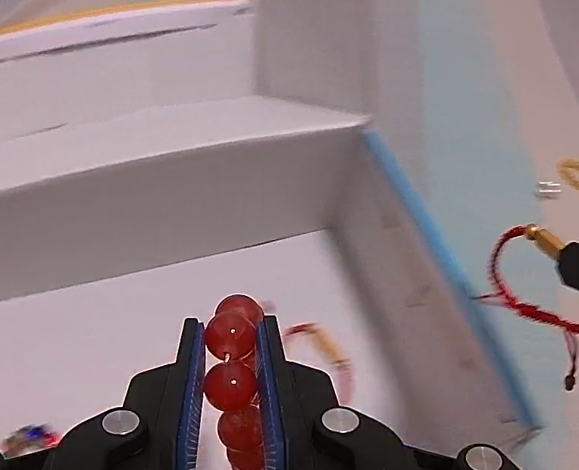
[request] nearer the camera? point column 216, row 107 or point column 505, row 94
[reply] point column 216, row 107
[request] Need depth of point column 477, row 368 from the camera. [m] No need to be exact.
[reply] approx. 0.25 metres
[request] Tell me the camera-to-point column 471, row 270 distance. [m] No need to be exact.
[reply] approx. 0.40 metres
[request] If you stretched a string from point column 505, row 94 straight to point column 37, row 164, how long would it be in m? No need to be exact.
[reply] approx. 0.60 metres
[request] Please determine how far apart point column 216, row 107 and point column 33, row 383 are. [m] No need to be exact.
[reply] approx. 0.29 metres
